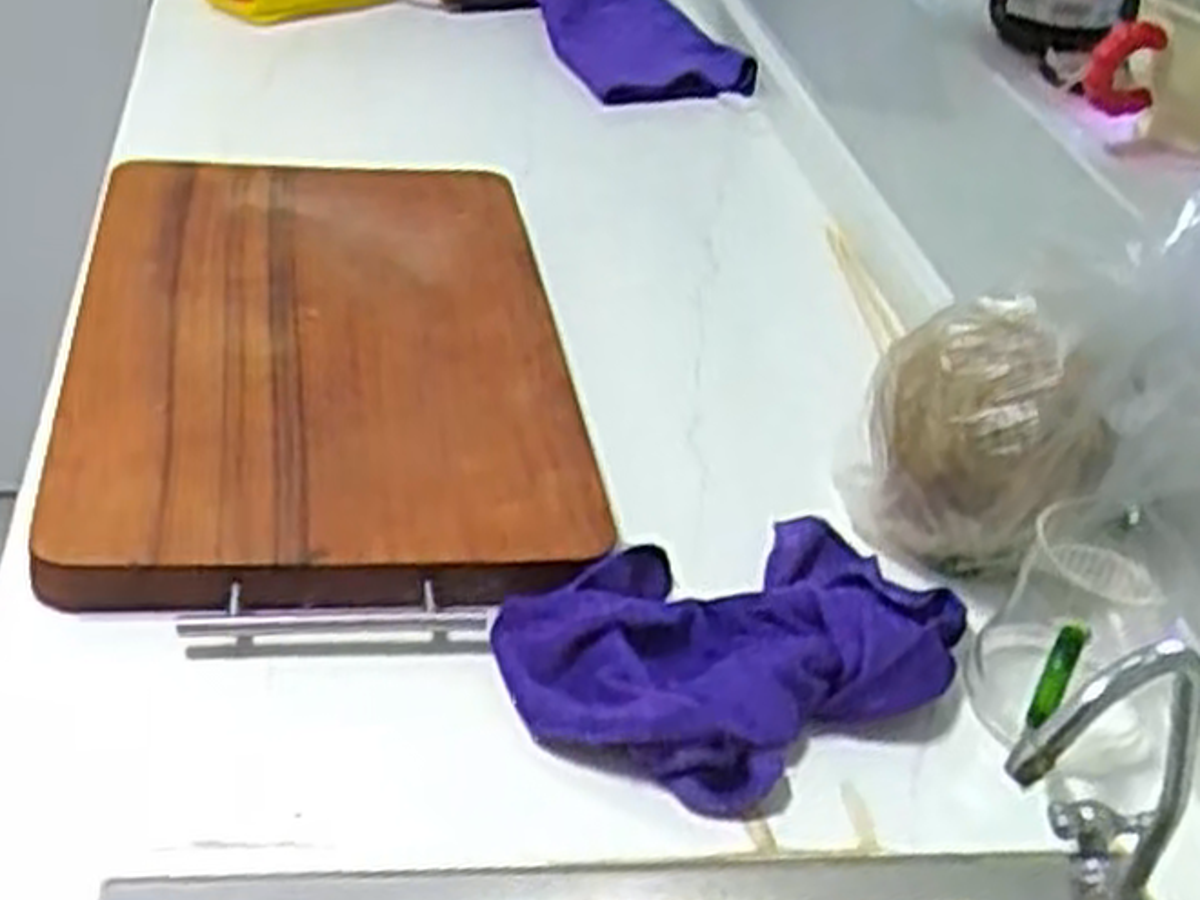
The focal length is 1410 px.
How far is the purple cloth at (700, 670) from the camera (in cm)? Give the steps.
Edge pixels: (573, 757), (951, 590)
Actual size ≈ 20.2 cm
Size in the image = √((951 - 573)² + (757 - 590)²) = 413 px
Distance from the camera = focal length × actual size / size in the image = 1410 × 20.2 / 413 = 69.0 cm
